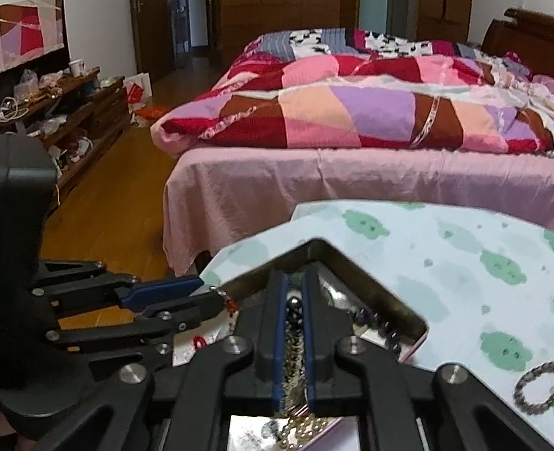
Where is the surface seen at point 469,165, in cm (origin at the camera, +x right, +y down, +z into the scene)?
(58.1, -17.2, 85.5)

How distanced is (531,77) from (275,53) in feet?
5.13

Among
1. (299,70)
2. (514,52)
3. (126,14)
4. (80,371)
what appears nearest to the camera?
(80,371)

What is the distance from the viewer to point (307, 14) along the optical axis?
268.5 centimetres

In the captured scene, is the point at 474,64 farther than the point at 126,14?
No

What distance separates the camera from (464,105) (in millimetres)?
927

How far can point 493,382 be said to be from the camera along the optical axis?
0.760 feet

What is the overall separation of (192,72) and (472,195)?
11.825 feet

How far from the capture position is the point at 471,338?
0.898 feet

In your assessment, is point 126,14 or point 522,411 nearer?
point 522,411

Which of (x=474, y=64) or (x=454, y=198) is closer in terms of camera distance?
(x=454, y=198)

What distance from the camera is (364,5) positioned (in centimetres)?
312.5

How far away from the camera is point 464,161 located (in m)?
0.86

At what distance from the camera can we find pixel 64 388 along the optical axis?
0.09m

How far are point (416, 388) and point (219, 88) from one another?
1275 mm

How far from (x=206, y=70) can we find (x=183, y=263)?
328.4 cm

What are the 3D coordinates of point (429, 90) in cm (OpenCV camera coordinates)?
(52.8, -46.0, 97.6)

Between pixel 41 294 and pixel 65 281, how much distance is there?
30 mm

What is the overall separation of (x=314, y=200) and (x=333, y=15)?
2.68 m

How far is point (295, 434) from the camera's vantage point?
216mm

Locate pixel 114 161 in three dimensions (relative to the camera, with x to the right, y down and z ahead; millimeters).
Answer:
(-1021, -380, 1843)

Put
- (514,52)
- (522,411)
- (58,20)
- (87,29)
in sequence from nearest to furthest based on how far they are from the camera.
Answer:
1. (522,411)
2. (58,20)
3. (514,52)
4. (87,29)

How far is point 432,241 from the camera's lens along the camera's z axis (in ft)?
1.24
